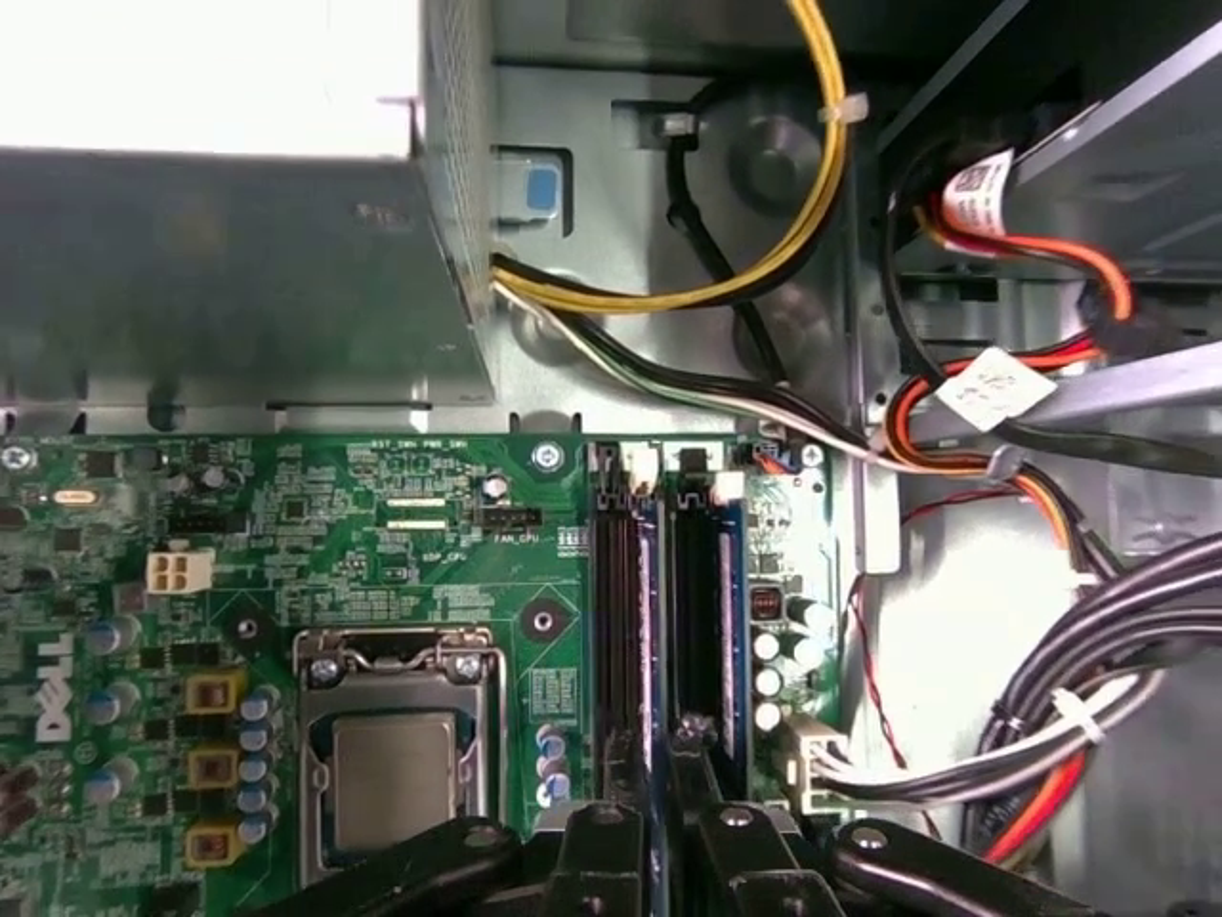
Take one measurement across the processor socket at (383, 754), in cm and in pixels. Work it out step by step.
Physical size ~ 4.9 cm
Opposite edges: (300, 757), (501, 752)
Size in the image = sqrt((501 - 300)**2 + (757 - 752)**2) = 201 px
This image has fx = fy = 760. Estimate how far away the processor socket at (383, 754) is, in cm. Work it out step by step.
Distance from the camera = focal length * physical size / size in the image = 760 * 4.9 / 201 = 18.5 cm
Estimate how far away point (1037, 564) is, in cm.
23.3
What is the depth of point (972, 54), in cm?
17.3
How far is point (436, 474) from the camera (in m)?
0.200
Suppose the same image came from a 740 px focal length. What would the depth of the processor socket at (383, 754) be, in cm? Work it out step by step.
Distance from the camera = focal length * physical size / size in the image = 740 * 4.9 / 201 = 18.0 cm
